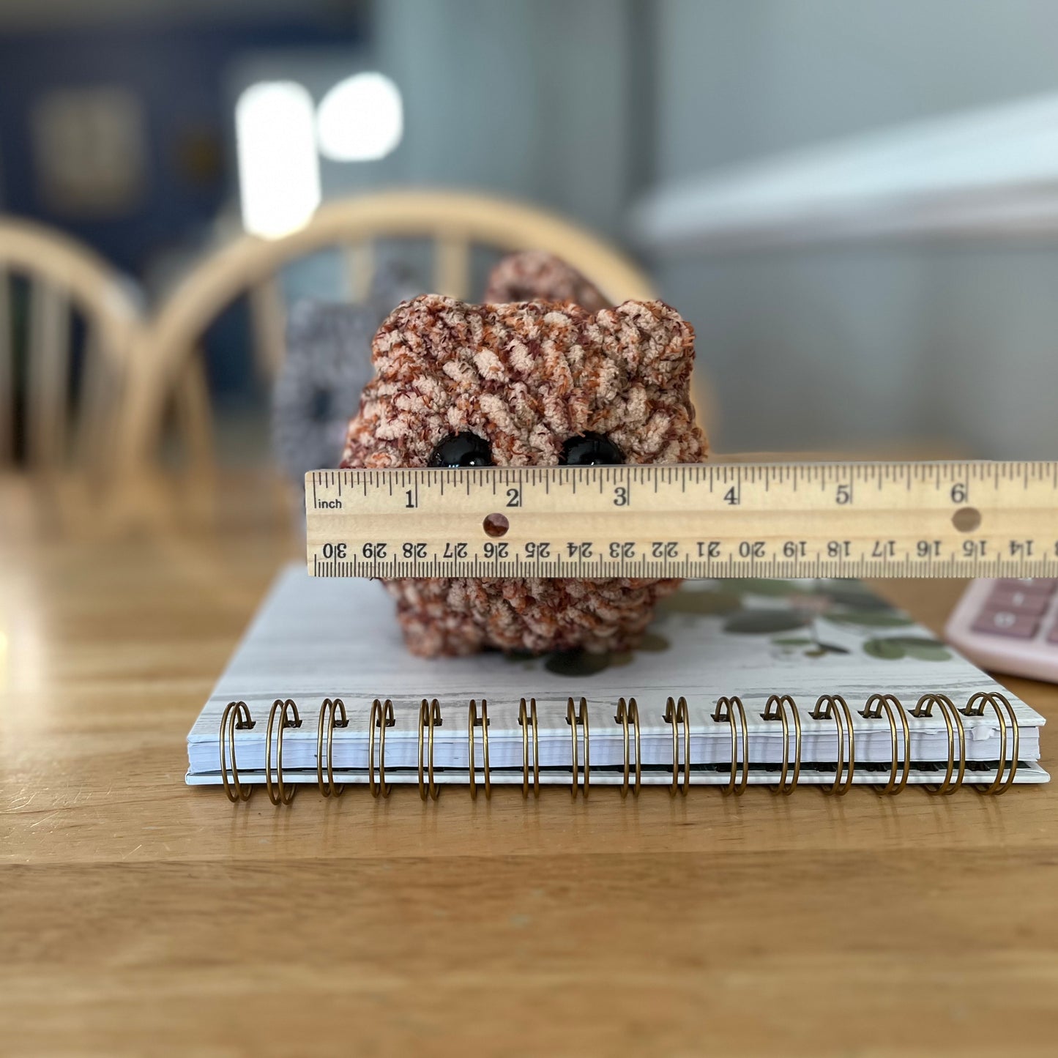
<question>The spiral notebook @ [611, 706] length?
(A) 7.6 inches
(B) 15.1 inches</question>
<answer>A</answer>
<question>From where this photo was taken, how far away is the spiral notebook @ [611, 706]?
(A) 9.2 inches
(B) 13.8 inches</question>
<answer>B</answer>
